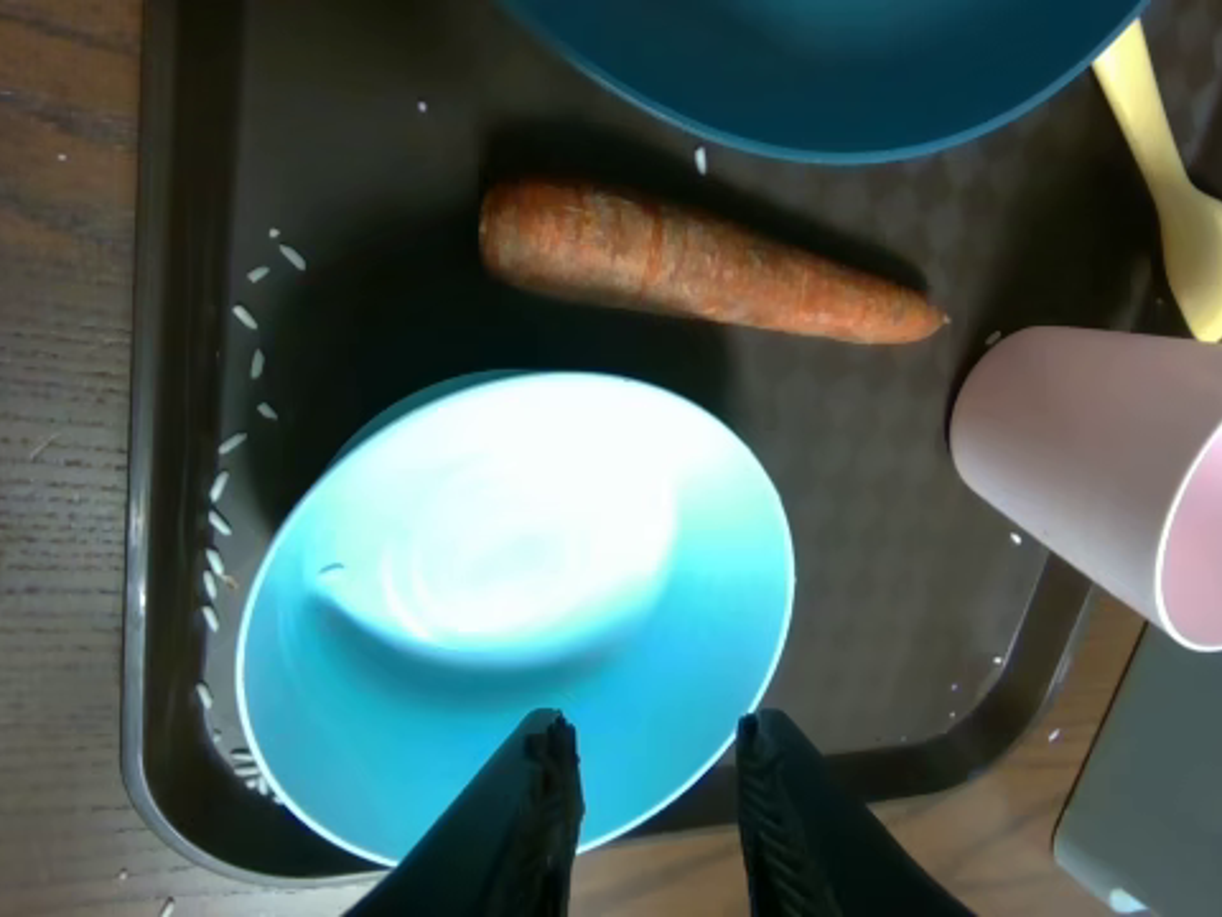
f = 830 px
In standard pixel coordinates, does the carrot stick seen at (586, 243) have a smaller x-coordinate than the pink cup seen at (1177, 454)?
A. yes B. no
A. yes
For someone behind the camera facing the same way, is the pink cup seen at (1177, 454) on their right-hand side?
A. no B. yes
B. yes
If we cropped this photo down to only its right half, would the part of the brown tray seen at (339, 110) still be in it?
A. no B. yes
A. no
